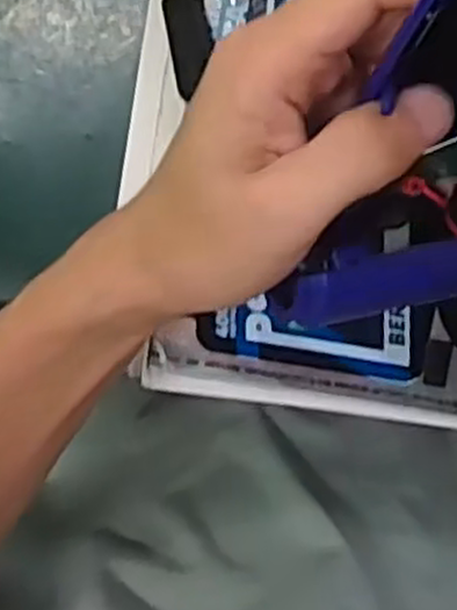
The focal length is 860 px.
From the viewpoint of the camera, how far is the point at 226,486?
446 millimetres

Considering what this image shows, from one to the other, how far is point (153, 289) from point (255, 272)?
0.035 metres

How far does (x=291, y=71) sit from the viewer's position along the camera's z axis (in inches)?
8.90

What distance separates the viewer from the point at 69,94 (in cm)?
36.2

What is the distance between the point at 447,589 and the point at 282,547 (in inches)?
2.93

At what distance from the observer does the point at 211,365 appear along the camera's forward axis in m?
0.377

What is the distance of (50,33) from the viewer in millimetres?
356

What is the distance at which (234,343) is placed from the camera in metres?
0.374

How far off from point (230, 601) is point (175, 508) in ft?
0.234

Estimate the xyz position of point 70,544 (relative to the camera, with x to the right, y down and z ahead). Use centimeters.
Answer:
(-7.9, 11.8, 47.5)

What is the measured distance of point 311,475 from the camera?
0.445 meters

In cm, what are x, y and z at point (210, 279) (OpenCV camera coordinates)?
(-0.5, -0.8, 25.2)

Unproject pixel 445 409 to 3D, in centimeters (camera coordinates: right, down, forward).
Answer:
(9.4, 4.4, 37.9)

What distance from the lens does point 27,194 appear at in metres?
0.373

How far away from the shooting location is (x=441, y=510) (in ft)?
1.449
